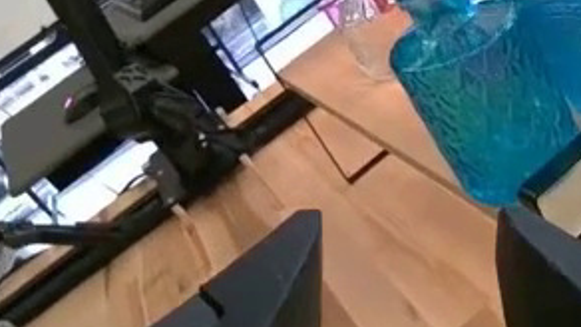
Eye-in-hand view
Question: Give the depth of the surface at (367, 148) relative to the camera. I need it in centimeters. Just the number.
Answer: 71.2

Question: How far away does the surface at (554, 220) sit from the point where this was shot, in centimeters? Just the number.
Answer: 27.6

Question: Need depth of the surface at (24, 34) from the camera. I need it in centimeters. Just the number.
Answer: 313.3

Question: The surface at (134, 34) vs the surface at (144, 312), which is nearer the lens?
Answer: surface at (144, 312)

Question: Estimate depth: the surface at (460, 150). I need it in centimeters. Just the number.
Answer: 28.8

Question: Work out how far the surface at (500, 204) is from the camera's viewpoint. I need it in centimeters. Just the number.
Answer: 29.6

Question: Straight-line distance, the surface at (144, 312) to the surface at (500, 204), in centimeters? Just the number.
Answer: 51.0

